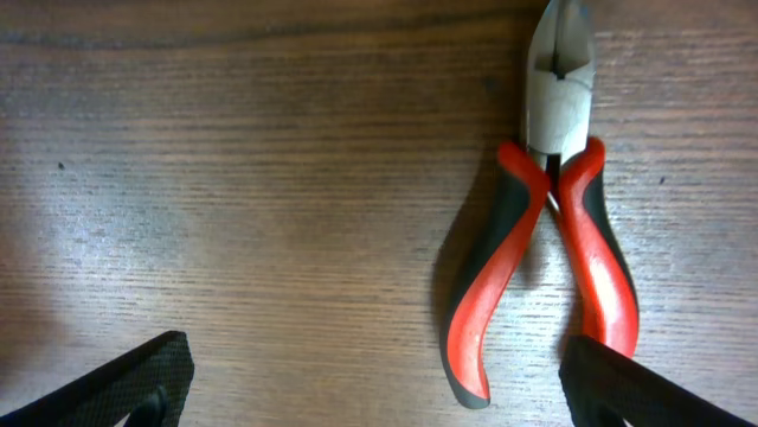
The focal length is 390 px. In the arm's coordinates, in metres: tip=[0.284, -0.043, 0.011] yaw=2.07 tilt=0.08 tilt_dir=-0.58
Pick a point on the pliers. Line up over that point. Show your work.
Pliers: pixel (551, 165)
Where the gripper would land: (381, 294)
Gap right in the picture ≈ 0.037 m
Gap up in the picture ≈ 0.046 m
Picture right, in the arm's axes = (cos(yaw), sin(yaw)) = (cos(2.07), sin(2.07)) = (-0.479, 0.878)
Picture up, in the arm's axes = (-sin(yaw), cos(yaw)) = (-0.878, -0.479)
Move = gap right × picture right + gap up × picture up = 0.037 × (-0.479, 0.878) + 0.046 × (-0.878, -0.479) = (-0.058, 0.010) m
Target = tip + move = (0.284, -0.043) + (-0.058, 0.010) = (0.226, -0.033) m
Length of the move = √((-0.058)² + 0.010²) = 0.059 m
Lined up before moving (within 0.02 m)? 0.059 ≥ 0.02, so no
